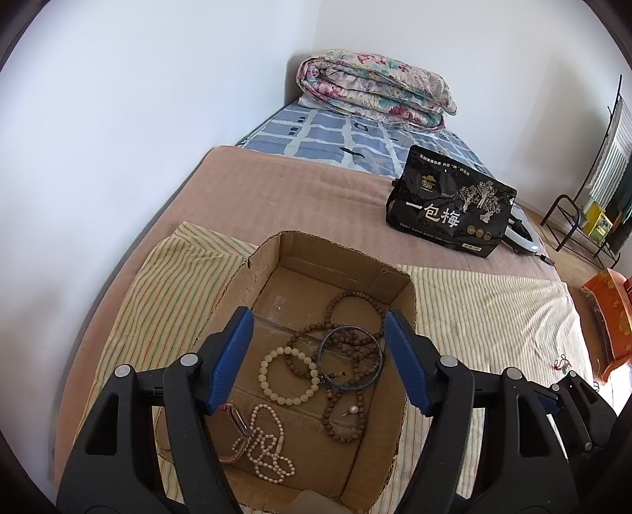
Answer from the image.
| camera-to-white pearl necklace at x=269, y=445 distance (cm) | 16.2 |
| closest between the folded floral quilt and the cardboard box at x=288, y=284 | cardboard box |
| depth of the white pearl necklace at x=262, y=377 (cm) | 20.9 |
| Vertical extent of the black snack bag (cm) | 13.4 |
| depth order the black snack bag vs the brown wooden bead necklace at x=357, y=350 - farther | black snack bag |
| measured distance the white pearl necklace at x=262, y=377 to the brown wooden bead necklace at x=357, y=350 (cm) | 10.4 |
